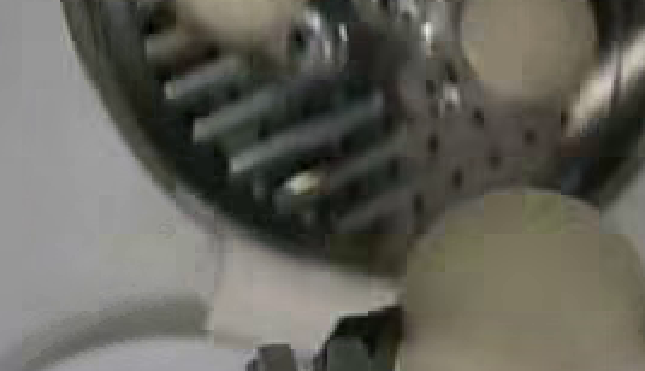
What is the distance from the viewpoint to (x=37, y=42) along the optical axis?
539 mm

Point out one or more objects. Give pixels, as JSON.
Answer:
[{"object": "held baozi", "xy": [523, 297]}]

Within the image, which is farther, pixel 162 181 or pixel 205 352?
pixel 205 352

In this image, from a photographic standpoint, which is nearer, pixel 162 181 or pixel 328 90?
pixel 162 181

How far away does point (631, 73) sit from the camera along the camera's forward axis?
0.367 metres

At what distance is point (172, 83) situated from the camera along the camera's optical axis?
0.400 meters

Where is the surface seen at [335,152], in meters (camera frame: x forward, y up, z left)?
(0.408, 0.017, -0.008)

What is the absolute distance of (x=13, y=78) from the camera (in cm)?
53.5

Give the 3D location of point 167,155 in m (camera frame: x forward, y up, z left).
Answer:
(0.366, 0.014, 0.065)

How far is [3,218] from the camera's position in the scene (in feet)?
1.729

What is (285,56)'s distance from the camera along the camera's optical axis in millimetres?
408

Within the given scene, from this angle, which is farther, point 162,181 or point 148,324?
point 148,324

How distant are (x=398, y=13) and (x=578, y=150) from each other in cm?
12.0

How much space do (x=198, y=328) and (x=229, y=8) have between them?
0.757ft

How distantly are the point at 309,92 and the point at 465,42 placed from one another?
85mm

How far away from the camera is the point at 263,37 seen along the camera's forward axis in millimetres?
397

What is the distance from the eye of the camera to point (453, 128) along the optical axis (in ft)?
1.358

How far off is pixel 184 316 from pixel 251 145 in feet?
0.568
